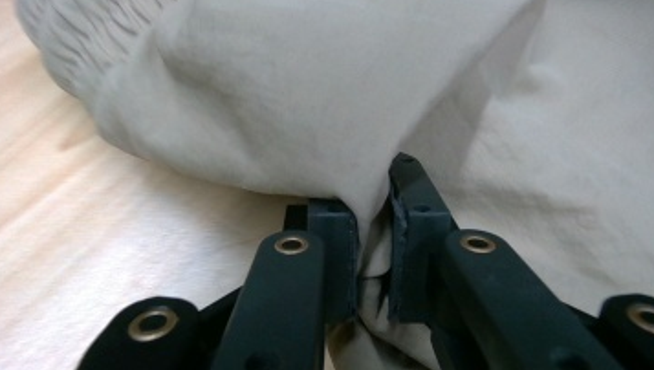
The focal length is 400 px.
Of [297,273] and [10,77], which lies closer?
[297,273]

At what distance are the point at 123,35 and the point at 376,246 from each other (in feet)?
0.279

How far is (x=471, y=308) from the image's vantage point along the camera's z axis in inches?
2.48

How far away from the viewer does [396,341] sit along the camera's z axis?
0.092 meters

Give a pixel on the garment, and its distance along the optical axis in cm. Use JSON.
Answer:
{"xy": [332, 85], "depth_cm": 8.9}

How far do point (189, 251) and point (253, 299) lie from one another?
68 millimetres

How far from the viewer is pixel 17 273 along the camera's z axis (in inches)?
4.65

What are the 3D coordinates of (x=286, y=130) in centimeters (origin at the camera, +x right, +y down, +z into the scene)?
(-0.9, -1.2, 8.9)

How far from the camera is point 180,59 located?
0.094 m

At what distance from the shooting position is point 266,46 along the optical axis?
9.0 cm

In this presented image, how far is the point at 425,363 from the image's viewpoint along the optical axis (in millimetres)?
91

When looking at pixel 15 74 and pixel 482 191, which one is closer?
pixel 482 191

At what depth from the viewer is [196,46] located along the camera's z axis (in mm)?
92

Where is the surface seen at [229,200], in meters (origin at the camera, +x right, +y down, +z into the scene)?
(-0.031, 0.005, 0.127)

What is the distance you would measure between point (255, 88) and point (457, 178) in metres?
0.065

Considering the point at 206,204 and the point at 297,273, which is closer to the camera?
the point at 297,273

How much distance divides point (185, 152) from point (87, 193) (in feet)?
0.180

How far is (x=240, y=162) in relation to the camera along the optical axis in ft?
0.309
